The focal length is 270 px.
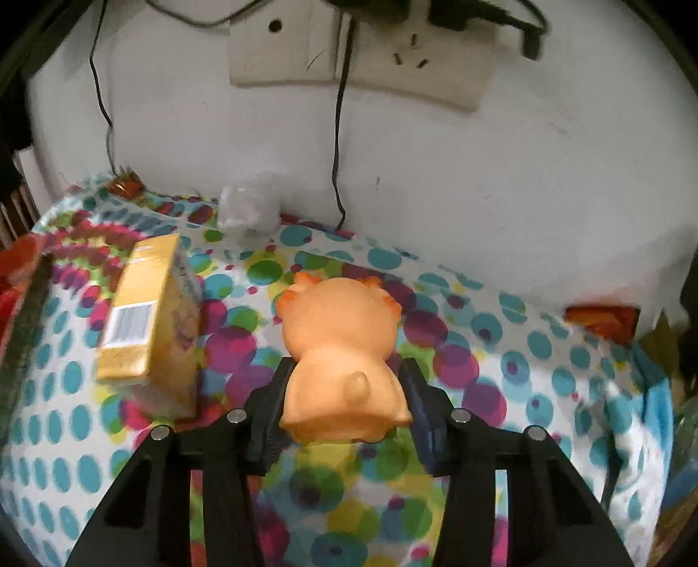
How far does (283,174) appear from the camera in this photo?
0.197 meters

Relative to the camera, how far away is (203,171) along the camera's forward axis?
19.4 centimetres

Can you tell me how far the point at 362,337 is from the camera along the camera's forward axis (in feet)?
0.318

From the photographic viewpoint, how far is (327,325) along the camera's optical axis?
0.326ft

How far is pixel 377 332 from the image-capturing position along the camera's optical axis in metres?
0.101

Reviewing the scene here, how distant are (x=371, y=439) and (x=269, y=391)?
4.0 centimetres

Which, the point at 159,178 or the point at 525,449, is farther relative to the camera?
the point at 159,178

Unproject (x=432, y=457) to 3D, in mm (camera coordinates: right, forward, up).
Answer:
(23, 65, -43)

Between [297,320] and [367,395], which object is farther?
[297,320]

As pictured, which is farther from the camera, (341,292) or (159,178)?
(159,178)

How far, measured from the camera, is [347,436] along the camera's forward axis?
8.6 cm

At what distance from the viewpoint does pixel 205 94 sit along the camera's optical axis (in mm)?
137

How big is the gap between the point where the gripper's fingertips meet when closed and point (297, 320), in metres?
0.044

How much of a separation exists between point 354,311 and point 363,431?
0.145 feet

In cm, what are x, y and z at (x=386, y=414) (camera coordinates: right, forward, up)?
(1.1, 7.7, -3.3)

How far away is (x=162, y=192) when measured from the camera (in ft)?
0.690

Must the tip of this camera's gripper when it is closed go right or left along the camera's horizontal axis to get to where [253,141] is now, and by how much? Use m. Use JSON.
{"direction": "left", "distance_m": 0.077}

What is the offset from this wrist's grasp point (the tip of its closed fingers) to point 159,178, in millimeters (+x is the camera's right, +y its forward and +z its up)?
(-189, 66, 160)

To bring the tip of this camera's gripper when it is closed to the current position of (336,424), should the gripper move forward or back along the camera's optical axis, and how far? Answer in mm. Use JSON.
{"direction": "back", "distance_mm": 50}

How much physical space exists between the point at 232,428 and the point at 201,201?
0.238m

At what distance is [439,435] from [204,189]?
25.8 centimetres

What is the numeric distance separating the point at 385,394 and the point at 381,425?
0.038 ft

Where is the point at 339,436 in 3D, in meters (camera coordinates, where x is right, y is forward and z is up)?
(-0.004, 0.085, -0.046)

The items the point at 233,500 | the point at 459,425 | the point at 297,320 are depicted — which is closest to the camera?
the point at 233,500

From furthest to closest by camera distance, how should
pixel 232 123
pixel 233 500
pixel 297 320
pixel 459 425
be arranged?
pixel 232 123, pixel 297 320, pixel 459 425, pixel 233 500

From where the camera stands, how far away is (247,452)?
0.063m
